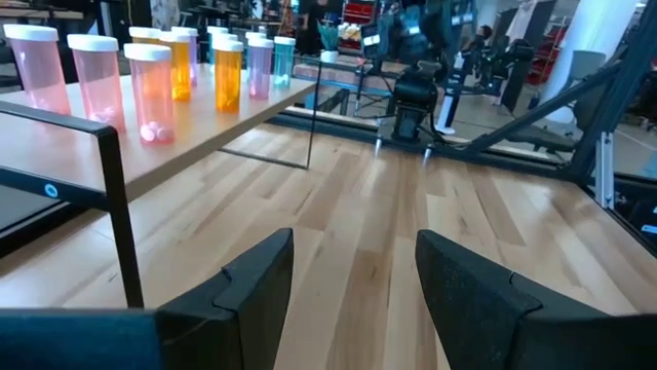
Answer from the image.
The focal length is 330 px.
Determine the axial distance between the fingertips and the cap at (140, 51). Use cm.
~12.0cm
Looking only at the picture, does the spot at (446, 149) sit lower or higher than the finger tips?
higher
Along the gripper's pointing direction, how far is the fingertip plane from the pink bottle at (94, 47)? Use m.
~0.121m
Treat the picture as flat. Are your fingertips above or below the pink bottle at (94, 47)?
below
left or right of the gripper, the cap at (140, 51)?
left
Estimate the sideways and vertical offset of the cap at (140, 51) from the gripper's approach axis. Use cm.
left 12.7cm / up 6.5cm
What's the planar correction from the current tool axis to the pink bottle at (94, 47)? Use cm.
left 15.5cm / up 6.7cm
